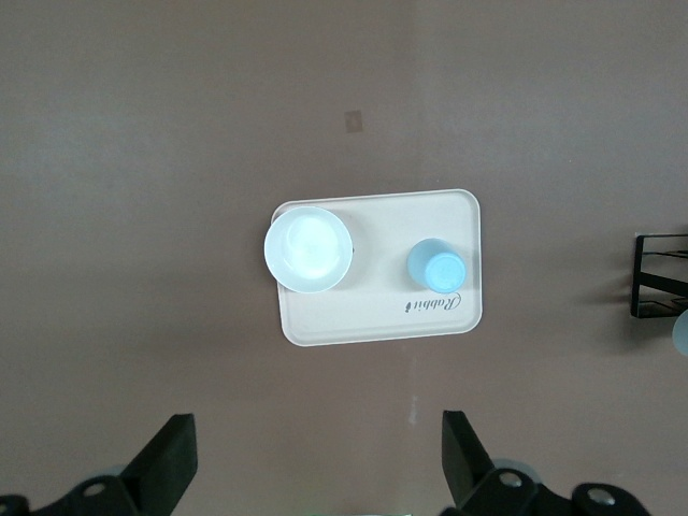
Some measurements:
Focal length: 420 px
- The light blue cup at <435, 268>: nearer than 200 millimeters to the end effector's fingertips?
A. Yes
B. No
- B
